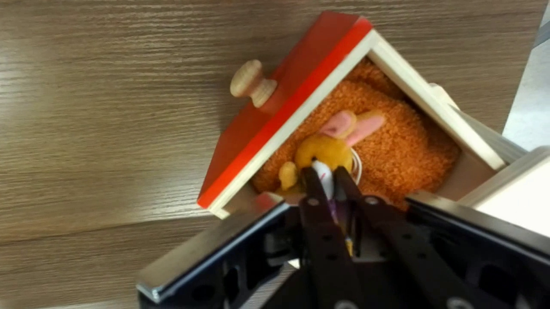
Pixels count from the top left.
round wooden knob position in the image: [251, 81]
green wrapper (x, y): not found
the spot at [477, 115] depth (from camera): 264mm
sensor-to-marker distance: not visible
